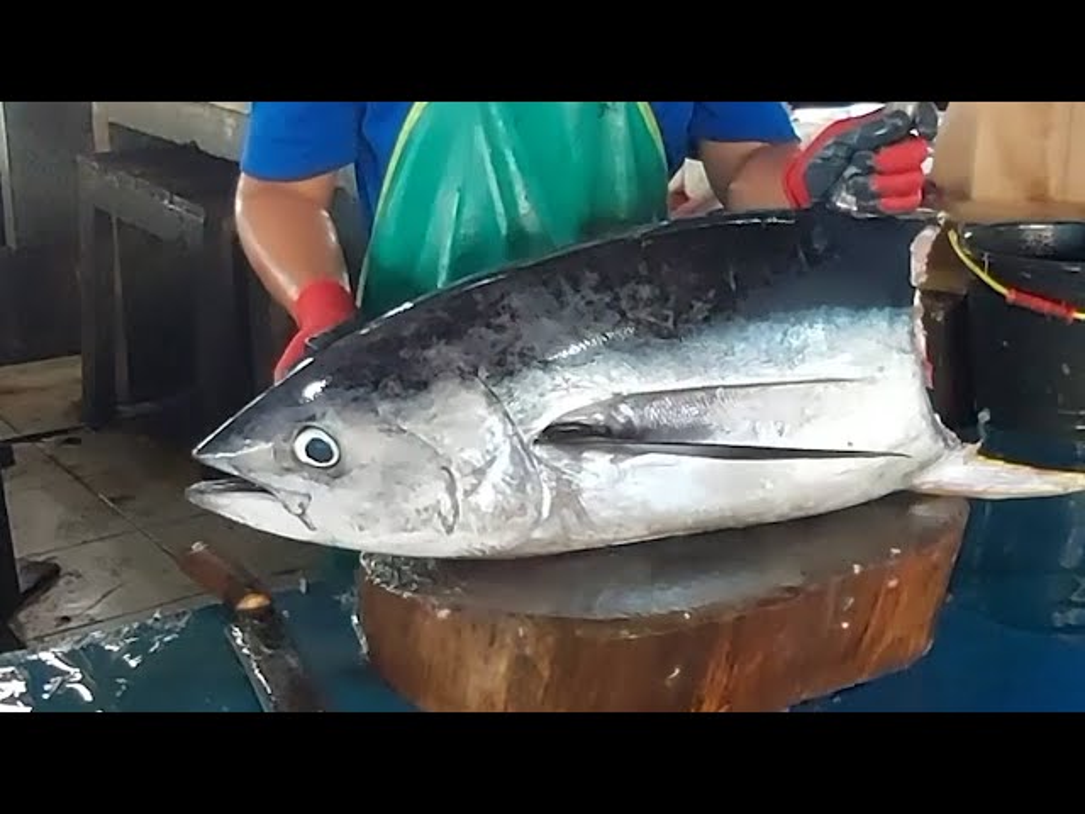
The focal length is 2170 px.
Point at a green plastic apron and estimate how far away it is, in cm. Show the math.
Location: (504, 194)
Opposite edges: (358, 285), (646, 102)
Size in pixels = √((646 - 358)² + (285 - 102)²) = 341 px
True size ≈ 36.9 cm
Distance from the camera = focal length · true size / size in pixels = 2170 · 36.9 / 341 = 234.8 cm
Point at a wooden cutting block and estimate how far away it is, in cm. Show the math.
Location: (670, 618)
Opposite edges: (370, 648), (945, 587)
Size in pixels = √((945 - 370)² + (648 - 587)²) = 578 px
True size ≈ 52.7 cm
Distance from the camera = focal length · true size / size in pixels = 2170 · 52.7 / 578 = 197.9 cm
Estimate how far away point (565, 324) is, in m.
1.98
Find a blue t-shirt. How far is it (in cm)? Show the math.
Location: (383, 122)
Opposite edges: (246, 143), (790, 122)
Size in pixels = √((790 - 246)² + (143 - 122)²) = 544 px
True size ≈ 59.8 cm
Distance from the camera = focal length · true size / size in pixels = 2170 · 59.8 / 544 = 238.5 cm
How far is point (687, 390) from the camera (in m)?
1.99
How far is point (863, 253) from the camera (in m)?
2.08
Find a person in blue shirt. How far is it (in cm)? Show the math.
Location: (521, 183)
Opposite edges: (241, 214), (933, 133)
Size in pixels = √((933 - 241)² + (214 - 133)²) = 697 px
True size ≈ 75.5 cm
Distance from the camera = focal length · true size / size in pixels = 2170 · 75.5 / 697 = 235.1 cm
